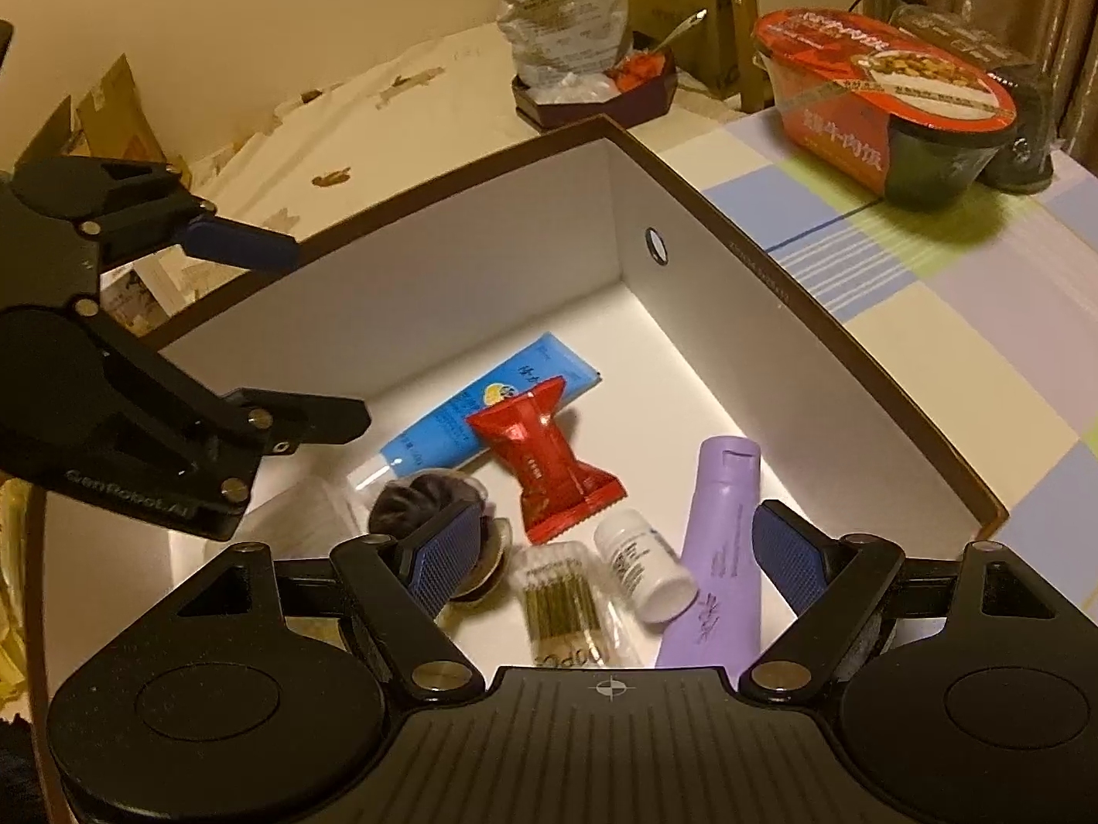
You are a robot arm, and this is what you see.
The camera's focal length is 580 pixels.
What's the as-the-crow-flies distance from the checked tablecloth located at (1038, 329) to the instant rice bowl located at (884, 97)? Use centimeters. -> roughly 17.4 centimeters
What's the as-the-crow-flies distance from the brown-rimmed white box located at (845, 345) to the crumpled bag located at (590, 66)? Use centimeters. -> roughly 98.3 centimeters
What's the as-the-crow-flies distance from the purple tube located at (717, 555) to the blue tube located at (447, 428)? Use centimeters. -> roughly 14.2 centimeters
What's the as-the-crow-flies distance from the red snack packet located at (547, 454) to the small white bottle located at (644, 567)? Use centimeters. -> roughly 7.1 centimeters
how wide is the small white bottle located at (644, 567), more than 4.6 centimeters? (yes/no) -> no
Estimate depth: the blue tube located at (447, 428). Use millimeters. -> roughly 278 millimeters
